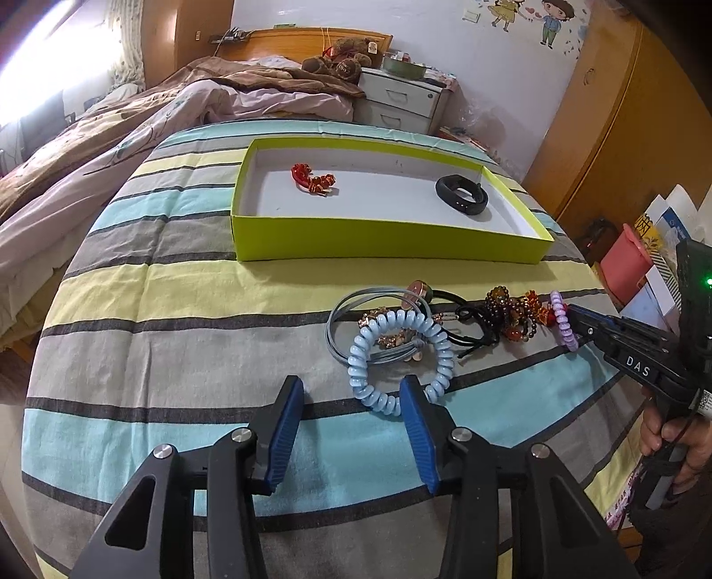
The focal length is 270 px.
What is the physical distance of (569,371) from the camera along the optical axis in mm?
160

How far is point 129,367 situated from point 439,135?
1593mm

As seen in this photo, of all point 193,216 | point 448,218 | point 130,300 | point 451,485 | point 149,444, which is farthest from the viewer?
point 448,218

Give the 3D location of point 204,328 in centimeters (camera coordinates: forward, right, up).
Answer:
(13.2, -8.0, -0.9)

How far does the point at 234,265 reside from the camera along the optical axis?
6.33 inches

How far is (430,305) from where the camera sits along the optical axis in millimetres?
173

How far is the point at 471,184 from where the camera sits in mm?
275

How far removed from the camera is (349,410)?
0.124 m

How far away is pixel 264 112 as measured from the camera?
71.8 centimetres

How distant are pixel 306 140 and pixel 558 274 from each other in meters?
0.303

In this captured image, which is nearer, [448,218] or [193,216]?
[193,216]

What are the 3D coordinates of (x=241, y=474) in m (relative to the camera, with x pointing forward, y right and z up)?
(0.061, -0.030, -0.044)

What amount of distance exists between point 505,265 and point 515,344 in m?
0.087

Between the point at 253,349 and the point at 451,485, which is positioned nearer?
the point at 451,485

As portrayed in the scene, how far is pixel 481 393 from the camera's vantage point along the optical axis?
0.460 feet

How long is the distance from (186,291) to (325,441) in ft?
0.381

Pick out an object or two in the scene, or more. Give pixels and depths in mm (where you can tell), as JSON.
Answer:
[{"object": "rumpled pink-brown quilt", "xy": [109, 142]}, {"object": "white nightstand", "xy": [401, 103], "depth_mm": 984}, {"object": "red bracelet", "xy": [311, 182]}, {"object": "yellow-green box", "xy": [387, 241], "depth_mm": 174}, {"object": "black fitness band", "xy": [463, 194]}, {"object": "light blue coil hair tie", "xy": [401, 348]}]

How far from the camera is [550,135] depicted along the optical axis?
0.981m
